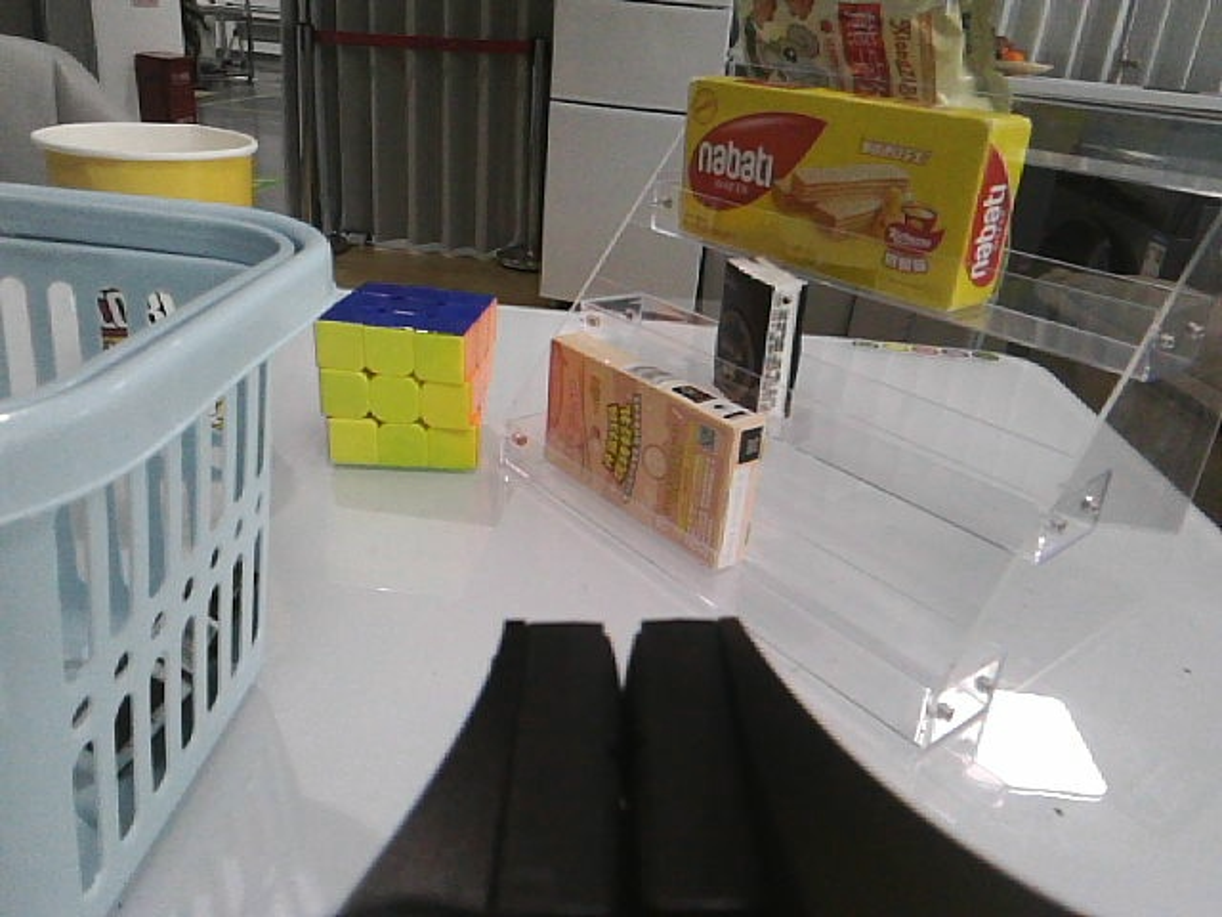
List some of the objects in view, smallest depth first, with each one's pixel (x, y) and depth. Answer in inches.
1. blue plastic basket: [138, 337], 8.9 in
2. yellow nabati wafer box: [888, 197], 18.4 in
3. snack bag: [921, 52], 18.7 in
4. orange cardboard box: [680, 457], 19.3 in
5. yellow bucket: [174, 161], 20.2 in
6. yellow puzzle cube: [405, 371], 21.6 in

